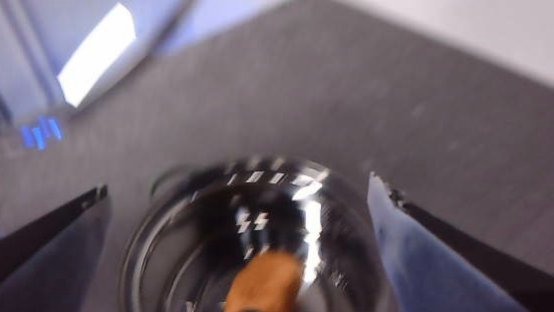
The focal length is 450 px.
Input: Quick one: left or right to line the gripper up with the orange-brown potato at (260, 286)? Format: JSON
Output: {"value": "right"}
Input: Tell me: right or left, which way does the steamer at (166, 272) have to move to be centred across the width of the photo? Format: JSON
Output: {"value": "right"}
